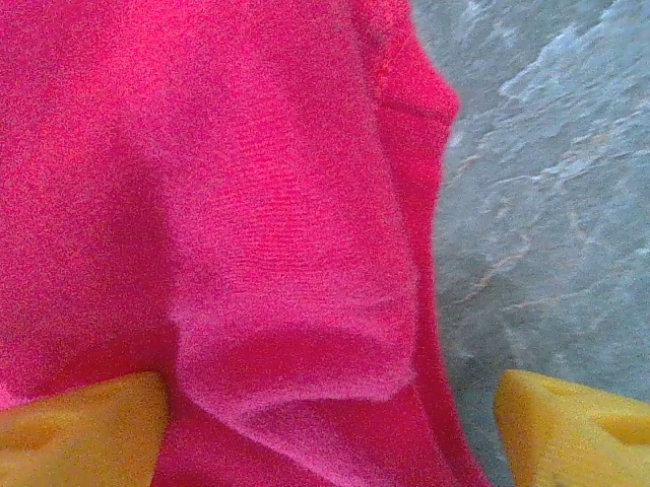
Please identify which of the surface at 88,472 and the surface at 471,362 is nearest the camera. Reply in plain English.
Of the surface at 88,472 and the surface at 471,362, the lower depth value goes to the surface at 88,472.
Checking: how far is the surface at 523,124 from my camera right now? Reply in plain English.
From the viewpoint of this photo, the surface at 523,124 is 8.9 cm away.
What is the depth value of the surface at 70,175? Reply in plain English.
In this image, the depth of the surface at 70,175 is roughly 8.3 cm.
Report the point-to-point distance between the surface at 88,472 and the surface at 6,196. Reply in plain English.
The estimated distance from the surface at 6,196 to the surface at 88,472 is 5.8 cm.
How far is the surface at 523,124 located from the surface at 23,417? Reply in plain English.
The straight-line distance between the surface at 523,124 and the surface at 23,417 is 11.6 cm.
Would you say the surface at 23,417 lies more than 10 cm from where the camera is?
no
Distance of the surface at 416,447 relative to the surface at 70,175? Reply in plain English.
The surface at 416,447 lies at a distance from the surface at 70,175 of about 9.9 cm.
